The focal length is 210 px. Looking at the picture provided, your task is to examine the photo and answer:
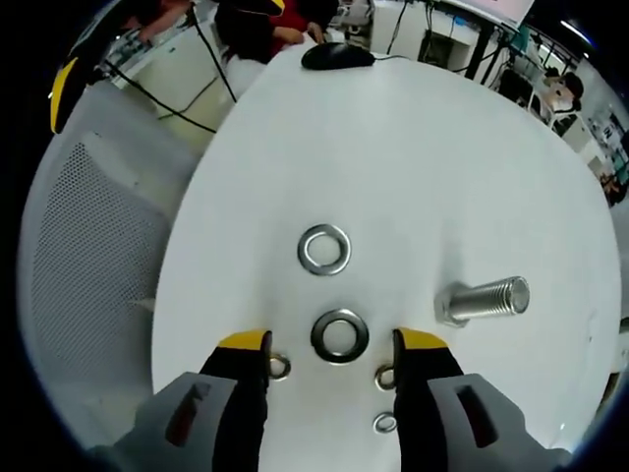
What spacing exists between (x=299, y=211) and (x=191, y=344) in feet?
0.422

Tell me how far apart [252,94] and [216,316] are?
0.817ft

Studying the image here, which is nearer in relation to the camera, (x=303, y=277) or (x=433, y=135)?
(x=303, y=277)

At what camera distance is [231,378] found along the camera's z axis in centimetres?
6.2

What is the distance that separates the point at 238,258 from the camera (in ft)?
0.451

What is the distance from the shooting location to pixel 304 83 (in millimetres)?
206

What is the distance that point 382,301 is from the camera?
0.124 meters

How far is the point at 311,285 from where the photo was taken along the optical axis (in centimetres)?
13.0

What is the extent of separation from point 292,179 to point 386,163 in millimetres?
78

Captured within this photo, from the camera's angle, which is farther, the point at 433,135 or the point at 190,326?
the point at 433,135

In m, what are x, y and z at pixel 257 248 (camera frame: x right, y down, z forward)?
(-0.044, 0.005, 0.139)

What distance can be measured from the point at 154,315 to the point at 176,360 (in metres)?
0.042

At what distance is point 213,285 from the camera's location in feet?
0.432

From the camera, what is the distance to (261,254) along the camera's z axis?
5.42 inches

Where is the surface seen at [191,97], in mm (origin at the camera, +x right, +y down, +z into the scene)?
(-1228, -1348, 1330)

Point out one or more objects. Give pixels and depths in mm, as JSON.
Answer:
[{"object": "large upright bolt", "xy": [485, 300], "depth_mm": 76}, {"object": "smooth white table", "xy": [414, 148], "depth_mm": 163}]

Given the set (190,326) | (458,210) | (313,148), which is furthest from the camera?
(313,148)

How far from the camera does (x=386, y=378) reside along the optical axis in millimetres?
107
